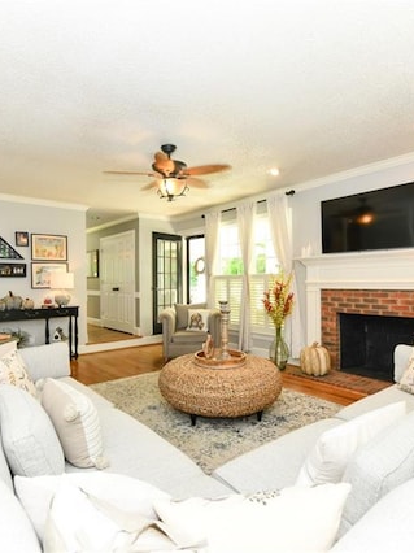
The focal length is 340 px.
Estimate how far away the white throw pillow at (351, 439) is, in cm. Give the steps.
Edge pixels: (394, 402), (313, 485)
Physical size: about 36.5 cm
Size in the image = sqrt((394 - 313)^2 + (485 - 402)^2) = 116 px
Distance = focal length * physical size / size in the image = 340 * 36.5 / 116 = 107.0 cm
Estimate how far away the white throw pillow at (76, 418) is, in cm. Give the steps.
Edge pixels: (55, 378), (96, 469)
Physical size: about 40.7 cm
Size in the image = sqrt((96 - 55)^2 + (469 - 378)^2) = 100 px
Distance = focal length * physical size / size in the image = 340 * 40.7 / 100 = 138.4 cm
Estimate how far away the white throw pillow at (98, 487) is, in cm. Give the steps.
Edge pixels: (22, 506), (169, 496)
Physical size: about 35.5 cm
Size in the image = sqrt((169 - 22)^2 + (506 - 496)^2) = 147 px
Distance = focal length * physical size / size in the image = 340 * 35.5 / 147 = 82.1 cm
